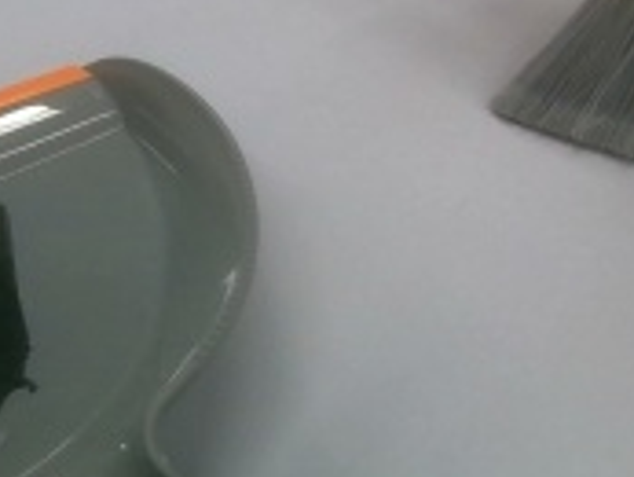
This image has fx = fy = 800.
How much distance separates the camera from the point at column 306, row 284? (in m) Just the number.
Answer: 0.212
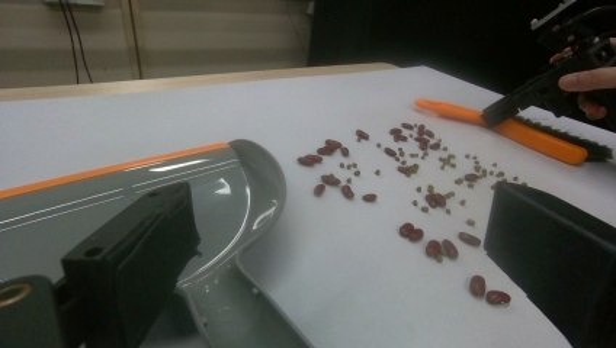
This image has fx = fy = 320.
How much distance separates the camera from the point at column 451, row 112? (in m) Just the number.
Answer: 0.428
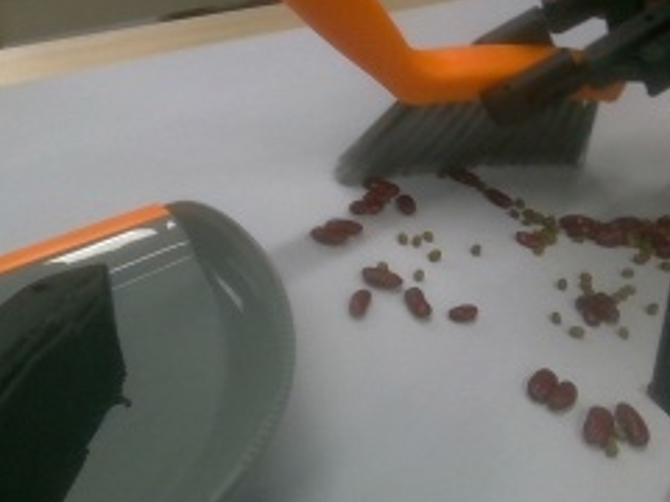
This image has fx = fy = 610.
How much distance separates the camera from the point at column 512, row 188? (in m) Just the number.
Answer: 0.315
